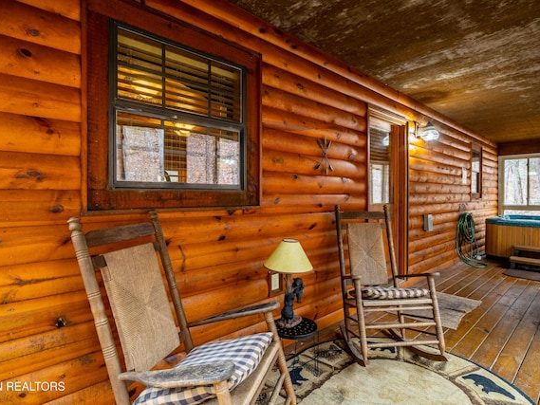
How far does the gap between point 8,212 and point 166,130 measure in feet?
2.69

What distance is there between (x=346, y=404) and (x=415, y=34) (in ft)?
8.83

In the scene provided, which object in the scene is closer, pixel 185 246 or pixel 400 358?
pixel 185 246

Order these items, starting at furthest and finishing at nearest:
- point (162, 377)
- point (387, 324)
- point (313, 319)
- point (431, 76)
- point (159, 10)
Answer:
point (431, 76) → point (313, 319) → point (387, 324) → point (159, 10) → point (162, 377)

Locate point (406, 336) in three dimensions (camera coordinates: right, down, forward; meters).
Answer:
(1.19, 1.16, 2.67)

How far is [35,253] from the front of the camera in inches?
56.2

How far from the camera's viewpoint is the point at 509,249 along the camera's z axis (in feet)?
17.7

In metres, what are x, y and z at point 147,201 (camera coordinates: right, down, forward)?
(-0.67, -0.01, 1.74)

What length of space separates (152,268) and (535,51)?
3.59 m

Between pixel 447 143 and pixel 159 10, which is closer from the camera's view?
pixel 159 10

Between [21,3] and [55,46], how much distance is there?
0.61 feet

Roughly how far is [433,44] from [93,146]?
269 cm

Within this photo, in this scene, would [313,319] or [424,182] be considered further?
[424,182]

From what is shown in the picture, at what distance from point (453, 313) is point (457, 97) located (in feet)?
8.99

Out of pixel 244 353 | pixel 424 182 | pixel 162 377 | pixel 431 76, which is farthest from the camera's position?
pixel 424 182

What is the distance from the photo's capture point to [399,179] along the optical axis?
13.2 feet

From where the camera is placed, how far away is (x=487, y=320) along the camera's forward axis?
2.96m

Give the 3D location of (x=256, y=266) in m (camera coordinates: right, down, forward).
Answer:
(-0.10, 0.47, 2.30)

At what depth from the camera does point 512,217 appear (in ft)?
21.8

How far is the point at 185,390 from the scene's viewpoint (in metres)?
1.17

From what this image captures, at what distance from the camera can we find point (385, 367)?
219 centimetres

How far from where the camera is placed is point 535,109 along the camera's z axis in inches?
179

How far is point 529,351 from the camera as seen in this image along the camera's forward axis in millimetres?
2363
